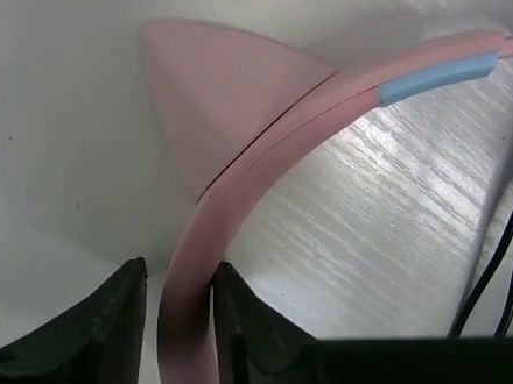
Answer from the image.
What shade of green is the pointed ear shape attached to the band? It's pink, not green.
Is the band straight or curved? The band is curved in an arc.
For alignment with the headband at (288, 146), is a rightward move of the end effector required? Write 1 for yes and 0 for no. 1
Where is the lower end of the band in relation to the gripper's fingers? The lower end of the band is between the two black gripper fingers.
